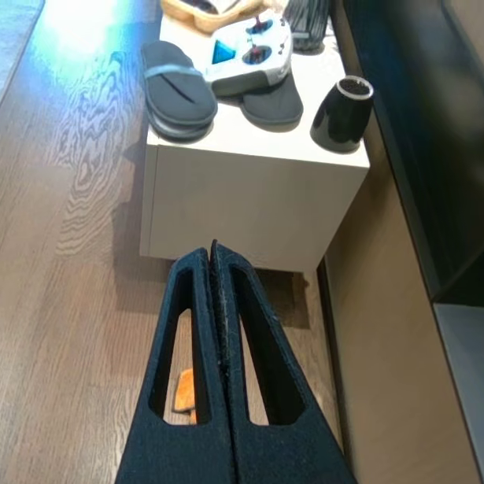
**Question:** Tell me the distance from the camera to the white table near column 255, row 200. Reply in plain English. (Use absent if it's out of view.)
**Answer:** Looks like 93.8 cm.

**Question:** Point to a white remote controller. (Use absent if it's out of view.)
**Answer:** column 247, row 55

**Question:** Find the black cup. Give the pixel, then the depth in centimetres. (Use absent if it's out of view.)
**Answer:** column 341, row 115, 84.4 cm

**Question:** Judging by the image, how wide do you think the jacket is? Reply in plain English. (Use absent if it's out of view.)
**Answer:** absent

